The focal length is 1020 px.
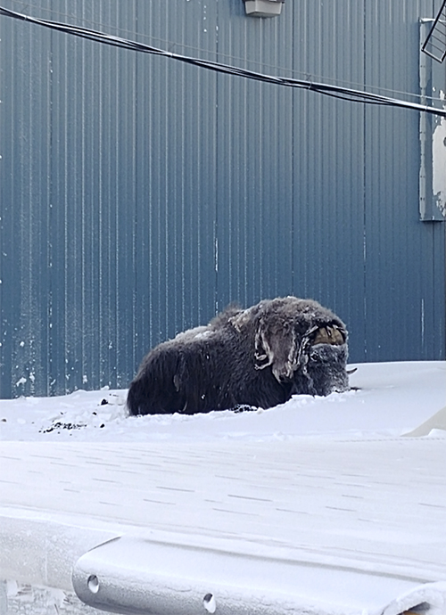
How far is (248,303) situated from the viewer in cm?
1285

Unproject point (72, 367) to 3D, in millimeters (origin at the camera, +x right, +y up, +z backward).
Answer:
(-1682, -674, -11438)

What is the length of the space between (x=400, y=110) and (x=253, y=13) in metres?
2.89

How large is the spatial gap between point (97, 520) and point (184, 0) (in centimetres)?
1137

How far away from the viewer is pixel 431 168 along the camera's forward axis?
48.2 ft

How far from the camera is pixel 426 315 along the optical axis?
575 inches

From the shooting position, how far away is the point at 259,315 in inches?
334

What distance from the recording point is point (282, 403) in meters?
8.59

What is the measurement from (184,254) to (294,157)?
218cm

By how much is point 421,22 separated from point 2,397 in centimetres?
803

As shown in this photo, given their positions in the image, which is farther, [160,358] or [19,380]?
[19,380]

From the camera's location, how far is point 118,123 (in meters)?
11.8

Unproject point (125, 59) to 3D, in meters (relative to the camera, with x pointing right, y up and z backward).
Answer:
(-1.13, 2.87, -11.82)

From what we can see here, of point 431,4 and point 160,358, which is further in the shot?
point 431,4

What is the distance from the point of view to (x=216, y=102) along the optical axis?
41.3 feet

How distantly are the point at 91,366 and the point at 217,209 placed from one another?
2.59 meters

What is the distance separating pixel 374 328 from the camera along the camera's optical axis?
14039 millimetres

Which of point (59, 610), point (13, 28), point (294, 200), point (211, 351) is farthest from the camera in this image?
point (294, 200)

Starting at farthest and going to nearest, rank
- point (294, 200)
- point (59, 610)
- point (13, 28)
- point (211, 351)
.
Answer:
point (294, 200) → point (13, 28) → point (211, 351) → point (59, 610)

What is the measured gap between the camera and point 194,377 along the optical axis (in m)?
8.67

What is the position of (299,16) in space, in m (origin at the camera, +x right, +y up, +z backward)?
(0.99, 3.79, -13.30)

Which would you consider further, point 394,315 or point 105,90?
point 394,315

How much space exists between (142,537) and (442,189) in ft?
45.1
